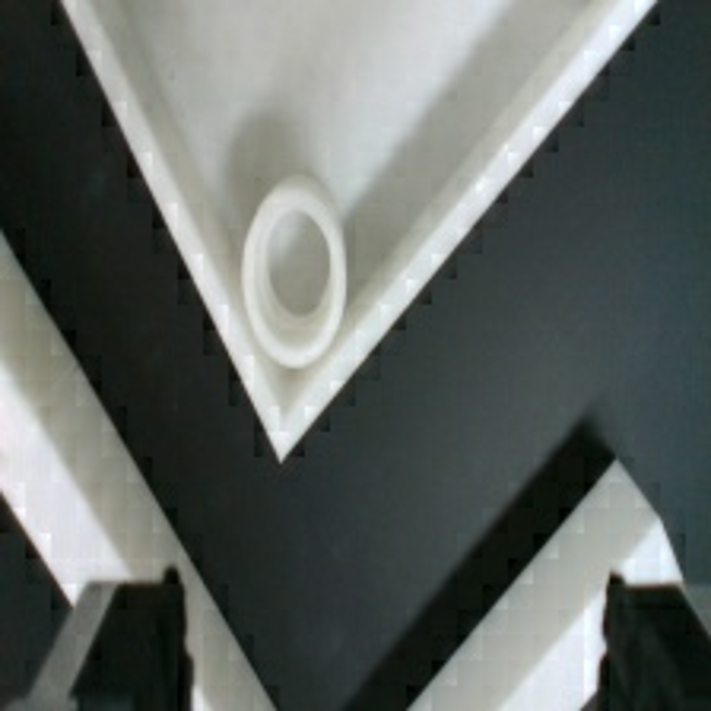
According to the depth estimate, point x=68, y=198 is 17.6 centimetres from the camera.
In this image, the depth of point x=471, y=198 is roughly 15.7 centimetres.
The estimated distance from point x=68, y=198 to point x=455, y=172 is 13.7 centimetres.
